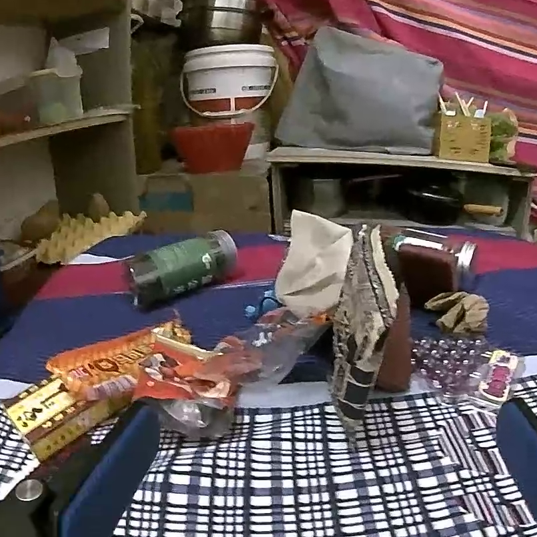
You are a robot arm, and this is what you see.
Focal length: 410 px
- the green jar at (183, 268) width estimate (inches): 2.3
